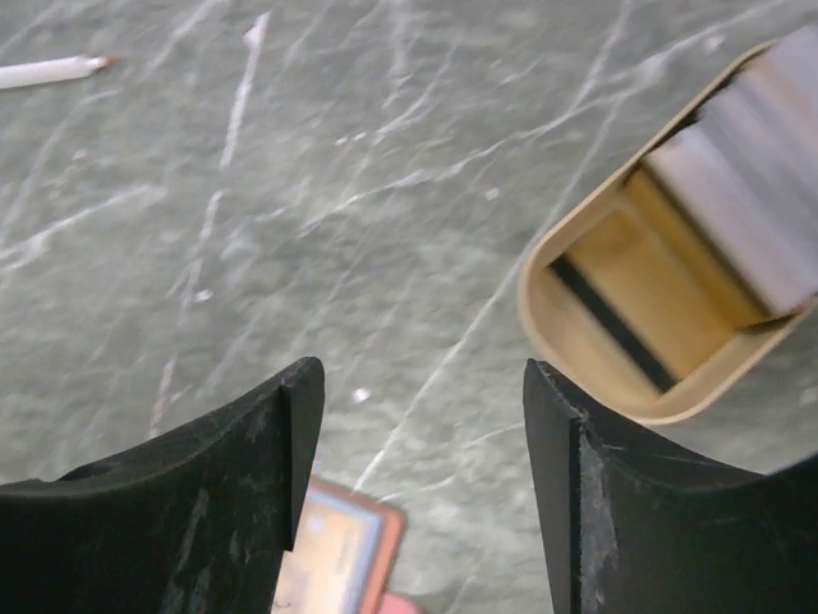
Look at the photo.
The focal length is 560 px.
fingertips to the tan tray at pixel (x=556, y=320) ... 15.1 centimetres
